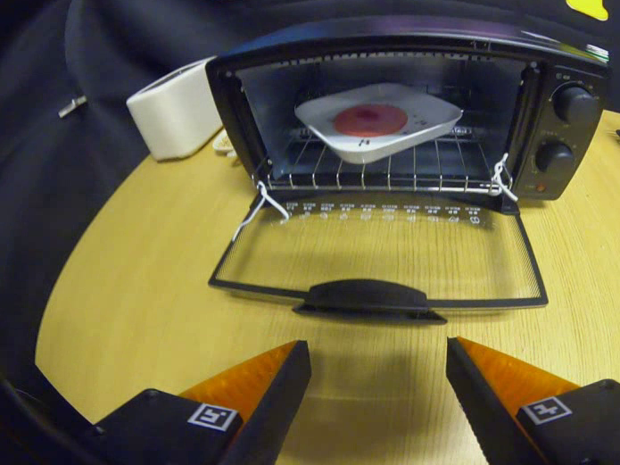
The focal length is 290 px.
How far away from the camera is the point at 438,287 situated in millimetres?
215

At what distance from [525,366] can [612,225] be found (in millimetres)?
276

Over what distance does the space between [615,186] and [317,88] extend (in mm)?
460

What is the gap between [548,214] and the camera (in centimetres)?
22.9

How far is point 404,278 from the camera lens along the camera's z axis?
0.229 m

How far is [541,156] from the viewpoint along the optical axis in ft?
0.597

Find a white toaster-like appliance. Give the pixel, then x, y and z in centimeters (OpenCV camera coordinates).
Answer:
[175,112], at (-22.1, -20.4, 38.4)

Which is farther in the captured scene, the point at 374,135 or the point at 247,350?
the point at 374,135

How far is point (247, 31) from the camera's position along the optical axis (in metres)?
0.512

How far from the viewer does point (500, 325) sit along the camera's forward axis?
0.179 m

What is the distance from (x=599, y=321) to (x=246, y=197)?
40.0cm

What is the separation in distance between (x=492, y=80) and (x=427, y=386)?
32.6cm

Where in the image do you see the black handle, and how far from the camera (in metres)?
(369, 297), 0.188 metres

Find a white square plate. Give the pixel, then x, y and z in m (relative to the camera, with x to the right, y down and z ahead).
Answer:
(379, 122), at (0.064, -0.124, 0.262)

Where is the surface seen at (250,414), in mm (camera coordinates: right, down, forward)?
(-25, 71, 81)

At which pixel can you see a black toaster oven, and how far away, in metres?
(566, 129), 0.153 metres

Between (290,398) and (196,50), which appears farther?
(196,50)

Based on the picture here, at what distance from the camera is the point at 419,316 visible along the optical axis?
193mm

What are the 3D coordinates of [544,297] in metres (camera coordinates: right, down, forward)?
(0.160, 0.055, 0.151)

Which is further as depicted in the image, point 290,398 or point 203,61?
point 203,61

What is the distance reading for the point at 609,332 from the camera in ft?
0.435

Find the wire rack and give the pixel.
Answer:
(379, 165)
